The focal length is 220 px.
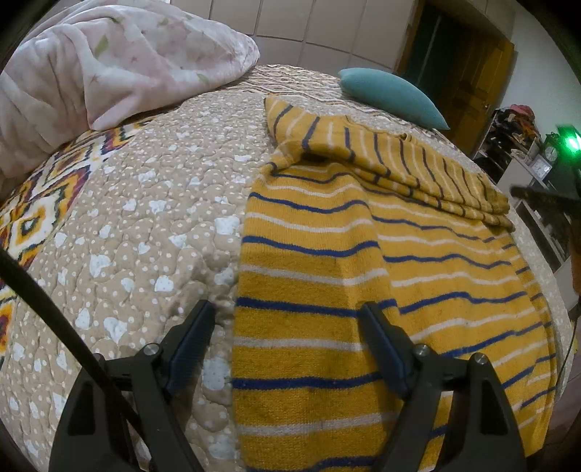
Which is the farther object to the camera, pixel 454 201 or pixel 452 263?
pixel 454 201

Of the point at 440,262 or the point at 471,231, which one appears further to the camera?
the point at 471,231

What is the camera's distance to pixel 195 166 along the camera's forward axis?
0.19 meters

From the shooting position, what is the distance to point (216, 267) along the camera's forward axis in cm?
12.7

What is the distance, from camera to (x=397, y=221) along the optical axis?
0.18 meters

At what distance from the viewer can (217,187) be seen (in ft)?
0.57

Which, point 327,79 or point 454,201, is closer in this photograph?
point 454,201

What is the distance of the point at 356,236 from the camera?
0.465ft

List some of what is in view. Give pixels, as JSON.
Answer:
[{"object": "pink floral blanket", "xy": [109, 69]}]

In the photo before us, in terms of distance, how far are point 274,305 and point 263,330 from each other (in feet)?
0.05

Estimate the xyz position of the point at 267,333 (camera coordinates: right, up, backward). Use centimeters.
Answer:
(-0.9, -4.2, -9.8)

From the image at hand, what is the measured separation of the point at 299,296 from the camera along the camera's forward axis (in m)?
0.11

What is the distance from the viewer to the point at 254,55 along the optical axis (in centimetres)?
65.8

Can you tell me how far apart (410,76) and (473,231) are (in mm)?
3207

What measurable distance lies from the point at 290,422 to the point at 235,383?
29mm

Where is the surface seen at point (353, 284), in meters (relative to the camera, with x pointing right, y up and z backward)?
(0.038, -0.023, -0.123)

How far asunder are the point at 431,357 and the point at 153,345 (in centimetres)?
10.5

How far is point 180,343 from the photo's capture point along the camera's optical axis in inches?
2.86
